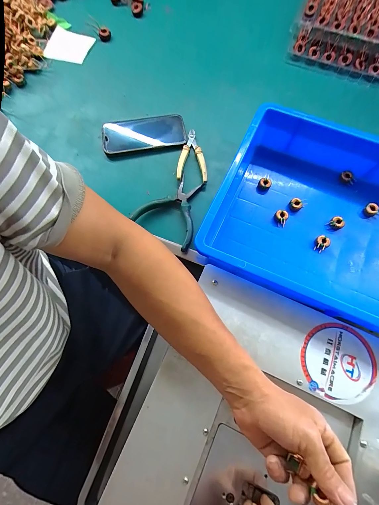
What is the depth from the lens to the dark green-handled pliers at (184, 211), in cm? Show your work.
Opposite edges: (130, 218), (205, 183)
Actual span across the line of sight: about 14.8 cm
Apparent span = sqrt((205 - 130)^2 + (218 - 183)^2) = 83 px
Focal length: about 230 px
Distance = focal length * actual span / apparent span = 230 * 14.8 / 83 = 41.0 cm
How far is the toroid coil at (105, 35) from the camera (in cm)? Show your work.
Opposite edges: (104, 27), (104, 42)
Actual span across the line of sight: about 3.6 cm
Apparent span = 42 - 27 = 15 px
Distance = focal length * actual span / apparent span = 230 * 3.6 / 15 = 55.2 cm
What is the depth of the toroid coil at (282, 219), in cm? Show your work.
Opposite edges: (281, 209), (281, 226)
Actual span across the line of sight: about 3.0 cm
Apparent span = 226 - 209 = 17 px
Distance = focal length * actual span / apparent span = 230 * 3.0 / 17 = 40.6 cm
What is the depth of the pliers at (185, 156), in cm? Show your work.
Opposite edges: (191, 130), (205, 183)
Actual span across the line of sight: about 10.7 cm
Apparent span = sqrt((205 - 191)^2 + (183 - 130)^2) = 55 px
Distance = focal length * actual span / apparent span = 230 * 10.7 / 55 = 44.7 cm
